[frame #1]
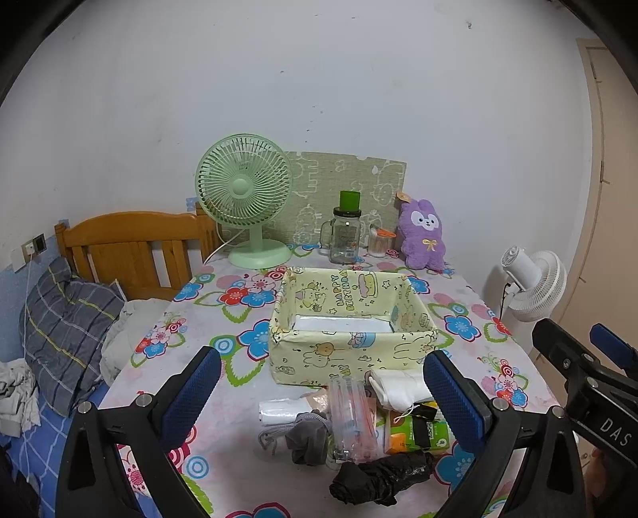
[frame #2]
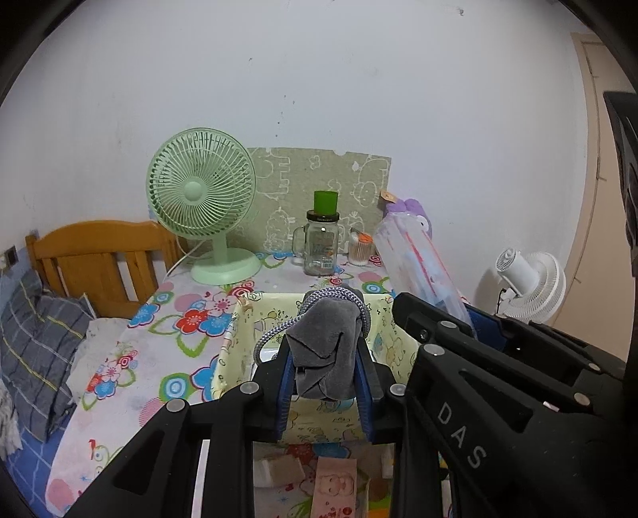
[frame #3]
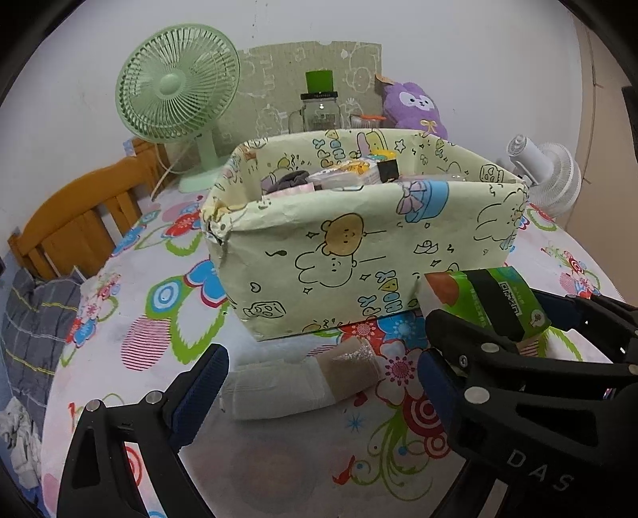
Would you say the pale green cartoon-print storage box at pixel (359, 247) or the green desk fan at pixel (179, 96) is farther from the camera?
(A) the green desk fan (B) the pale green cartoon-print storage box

(A) the green desk fan

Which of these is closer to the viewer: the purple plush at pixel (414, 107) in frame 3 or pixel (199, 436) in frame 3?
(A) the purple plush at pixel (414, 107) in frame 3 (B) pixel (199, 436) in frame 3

(B) pixel (199, 436) in frame 3

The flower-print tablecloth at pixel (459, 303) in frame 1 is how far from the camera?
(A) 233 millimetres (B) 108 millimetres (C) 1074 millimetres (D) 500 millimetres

(D) 500 millimetres

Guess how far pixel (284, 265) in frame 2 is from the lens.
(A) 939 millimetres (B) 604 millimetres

(B) 604 millimetres

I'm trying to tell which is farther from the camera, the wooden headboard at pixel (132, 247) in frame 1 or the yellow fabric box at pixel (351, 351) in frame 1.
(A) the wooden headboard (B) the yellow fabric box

(A) the wooden headboard

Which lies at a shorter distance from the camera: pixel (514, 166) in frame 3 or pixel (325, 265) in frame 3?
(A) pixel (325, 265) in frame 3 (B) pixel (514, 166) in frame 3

(A) pixel (325, 265) in frame 3

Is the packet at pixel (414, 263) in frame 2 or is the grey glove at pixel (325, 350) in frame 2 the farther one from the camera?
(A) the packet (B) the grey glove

(A) the packet

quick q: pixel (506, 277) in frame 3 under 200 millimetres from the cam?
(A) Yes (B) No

(A) Yes

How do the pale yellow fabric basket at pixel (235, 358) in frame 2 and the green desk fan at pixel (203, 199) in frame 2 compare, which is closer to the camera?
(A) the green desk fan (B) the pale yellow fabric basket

(B) the pale yellow fabric basket

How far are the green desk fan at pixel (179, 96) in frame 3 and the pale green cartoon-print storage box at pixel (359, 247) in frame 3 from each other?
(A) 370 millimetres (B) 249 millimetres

(A) 370 millimetres

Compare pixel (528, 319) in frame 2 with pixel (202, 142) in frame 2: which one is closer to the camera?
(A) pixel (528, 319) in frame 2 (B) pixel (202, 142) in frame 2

(B) pixel (202, 142) in frame 2

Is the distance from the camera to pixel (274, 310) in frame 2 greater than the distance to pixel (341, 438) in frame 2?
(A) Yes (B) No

(A) Yes

